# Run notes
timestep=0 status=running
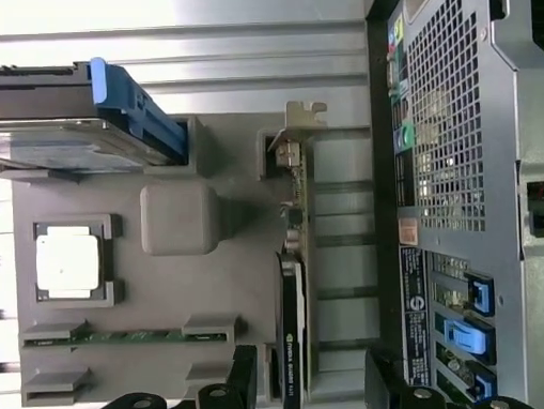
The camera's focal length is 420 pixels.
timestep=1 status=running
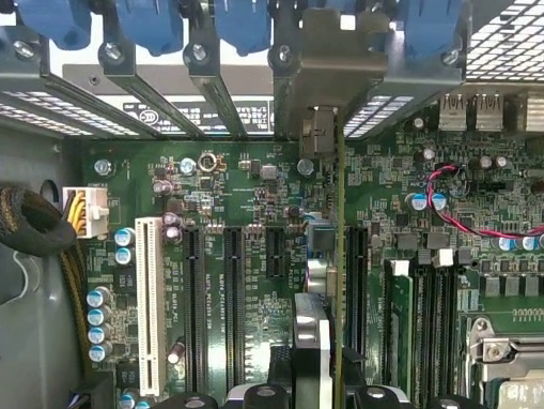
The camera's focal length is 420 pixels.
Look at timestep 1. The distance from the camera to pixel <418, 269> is 20.1 centimetres.
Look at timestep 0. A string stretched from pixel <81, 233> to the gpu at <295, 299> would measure 16.4 centimetres.
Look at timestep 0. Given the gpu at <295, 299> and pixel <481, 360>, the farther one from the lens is the gpu at <295, 299>.
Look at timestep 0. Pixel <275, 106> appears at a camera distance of 31.8 centimetres.
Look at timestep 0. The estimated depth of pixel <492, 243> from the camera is 16.5 centimetres.
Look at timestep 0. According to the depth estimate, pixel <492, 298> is 16.4 centimetres from the camera.
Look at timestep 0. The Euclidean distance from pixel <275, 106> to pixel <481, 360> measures 22.0 centimetres.
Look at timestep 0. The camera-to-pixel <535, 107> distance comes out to 14.5 centimetres.
